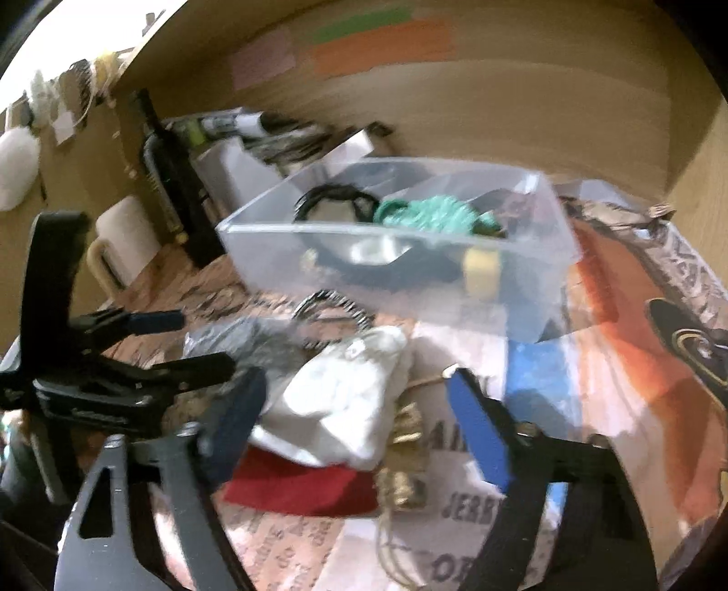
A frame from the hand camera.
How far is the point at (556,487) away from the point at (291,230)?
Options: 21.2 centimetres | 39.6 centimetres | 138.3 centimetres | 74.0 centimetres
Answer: 21.2 centimetres
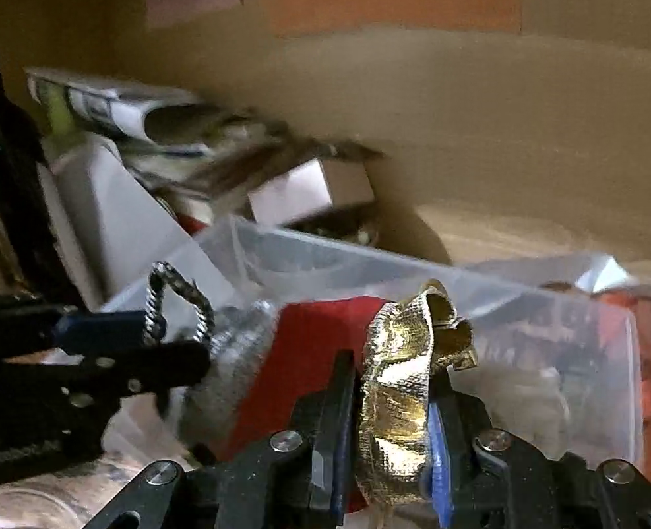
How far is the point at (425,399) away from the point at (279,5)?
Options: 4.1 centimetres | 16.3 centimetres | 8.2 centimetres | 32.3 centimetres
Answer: 32.3 centimetres
